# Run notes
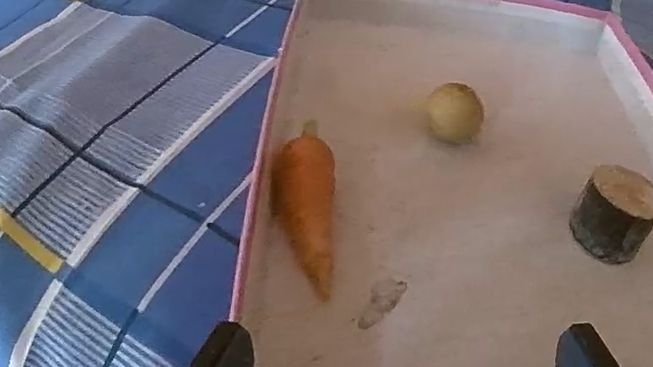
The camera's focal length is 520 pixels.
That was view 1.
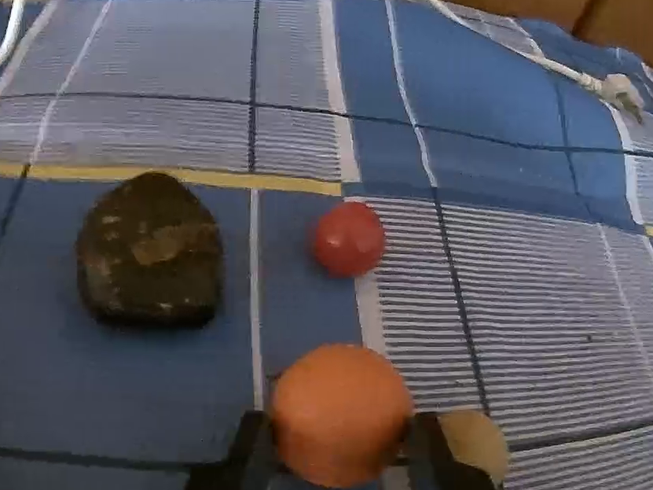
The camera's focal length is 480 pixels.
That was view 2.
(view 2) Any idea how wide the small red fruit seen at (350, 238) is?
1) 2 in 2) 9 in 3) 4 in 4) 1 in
4) 1 in

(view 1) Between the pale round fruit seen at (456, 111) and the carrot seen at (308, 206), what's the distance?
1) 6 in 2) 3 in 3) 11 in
2) 3 in

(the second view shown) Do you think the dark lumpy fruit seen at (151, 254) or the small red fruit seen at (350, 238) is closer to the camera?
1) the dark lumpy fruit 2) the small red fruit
1) the dark lumpy fruit

